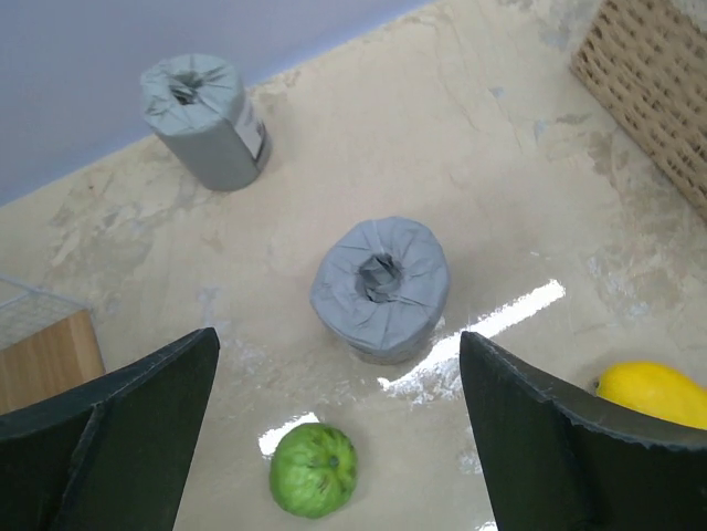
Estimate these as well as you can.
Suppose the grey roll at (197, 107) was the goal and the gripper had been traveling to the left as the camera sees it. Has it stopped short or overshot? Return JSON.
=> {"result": "stopped short"}
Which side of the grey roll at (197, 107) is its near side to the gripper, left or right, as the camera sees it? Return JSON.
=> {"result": "right"}
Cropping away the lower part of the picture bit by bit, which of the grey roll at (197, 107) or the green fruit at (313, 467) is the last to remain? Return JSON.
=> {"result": "the grey roll"}
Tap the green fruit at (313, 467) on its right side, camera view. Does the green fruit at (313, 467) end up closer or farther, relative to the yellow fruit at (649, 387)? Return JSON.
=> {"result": "farther"}
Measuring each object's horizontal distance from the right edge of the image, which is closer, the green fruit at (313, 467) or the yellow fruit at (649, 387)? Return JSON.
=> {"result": "the yellow fruit"}
